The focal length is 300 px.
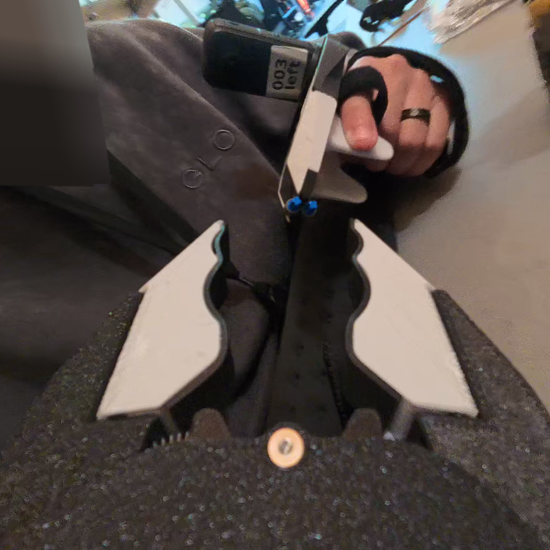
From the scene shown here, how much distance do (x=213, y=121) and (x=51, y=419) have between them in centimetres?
29.9

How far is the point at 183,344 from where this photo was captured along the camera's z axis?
0.077m

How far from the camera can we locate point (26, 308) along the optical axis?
201mm

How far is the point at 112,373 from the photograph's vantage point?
72 millimetres

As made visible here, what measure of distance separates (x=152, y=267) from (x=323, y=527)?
9.80 inches

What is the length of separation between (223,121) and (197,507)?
32.0cm

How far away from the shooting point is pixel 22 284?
0.678 ft

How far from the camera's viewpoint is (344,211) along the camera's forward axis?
0.287 metres

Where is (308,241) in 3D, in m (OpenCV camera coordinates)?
(0.034, -0.035, 0.300)

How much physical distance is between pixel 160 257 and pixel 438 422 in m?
0.251

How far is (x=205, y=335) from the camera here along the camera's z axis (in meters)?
0.079

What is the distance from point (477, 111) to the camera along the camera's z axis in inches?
10.32

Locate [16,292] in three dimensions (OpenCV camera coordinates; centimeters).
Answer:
(-16.2, 1.0, 20.3)

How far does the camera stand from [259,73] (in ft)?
0.761

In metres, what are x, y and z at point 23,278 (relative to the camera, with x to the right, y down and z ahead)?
(-0.164, 0.001, 0.209)

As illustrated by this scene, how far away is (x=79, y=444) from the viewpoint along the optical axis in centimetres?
6.0

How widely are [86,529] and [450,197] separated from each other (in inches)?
10.59
